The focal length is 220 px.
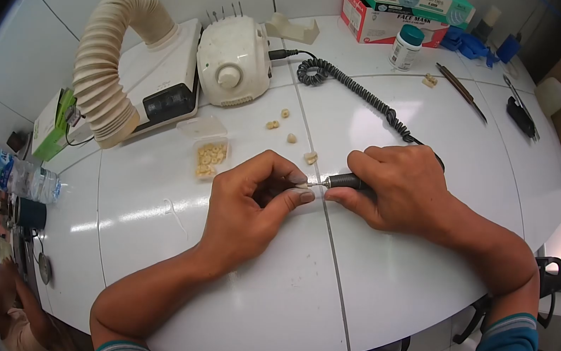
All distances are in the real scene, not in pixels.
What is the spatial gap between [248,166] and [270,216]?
0.055 m

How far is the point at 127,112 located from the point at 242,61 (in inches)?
6.25

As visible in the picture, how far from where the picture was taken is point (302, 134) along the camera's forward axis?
29.1cm

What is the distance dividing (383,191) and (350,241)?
8.4 centimetres

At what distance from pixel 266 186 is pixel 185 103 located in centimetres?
16.3

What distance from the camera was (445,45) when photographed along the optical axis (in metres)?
0.307

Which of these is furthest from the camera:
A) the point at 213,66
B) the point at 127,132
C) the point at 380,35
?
the point at 380,35

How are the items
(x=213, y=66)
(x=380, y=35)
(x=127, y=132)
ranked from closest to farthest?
(x=127, y=132), (x=213, y=66), (x=380, y=35)

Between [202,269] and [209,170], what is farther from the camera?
[209,170]

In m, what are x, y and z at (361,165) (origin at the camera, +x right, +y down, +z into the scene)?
(0.085, -0.012, 0.216)

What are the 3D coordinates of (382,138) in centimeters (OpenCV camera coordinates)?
(14.5, -5.5, 28.4)

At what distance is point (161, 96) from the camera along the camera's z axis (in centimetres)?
26.0

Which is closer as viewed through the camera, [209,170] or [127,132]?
[127,132]

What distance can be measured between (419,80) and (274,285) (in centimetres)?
40.0

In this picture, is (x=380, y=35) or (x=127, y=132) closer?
(x=127, y=132)

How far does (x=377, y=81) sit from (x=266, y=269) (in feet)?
1.071

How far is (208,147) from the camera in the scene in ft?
0.956

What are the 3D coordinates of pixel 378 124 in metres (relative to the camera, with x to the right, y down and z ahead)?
(0.142, -0.077, 0.288)

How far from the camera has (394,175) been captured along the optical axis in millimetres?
191

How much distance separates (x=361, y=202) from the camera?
218 mm

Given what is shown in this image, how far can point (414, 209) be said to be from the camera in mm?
189

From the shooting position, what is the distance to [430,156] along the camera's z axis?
0.198m

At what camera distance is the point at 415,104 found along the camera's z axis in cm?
28.3
